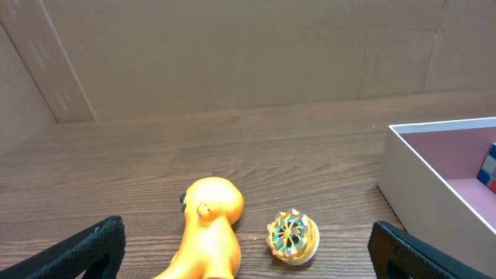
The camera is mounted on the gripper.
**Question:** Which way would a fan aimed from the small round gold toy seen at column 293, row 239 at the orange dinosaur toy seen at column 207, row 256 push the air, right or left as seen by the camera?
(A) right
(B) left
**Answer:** B

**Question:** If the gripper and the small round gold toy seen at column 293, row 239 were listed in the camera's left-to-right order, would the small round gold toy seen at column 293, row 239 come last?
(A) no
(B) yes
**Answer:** B

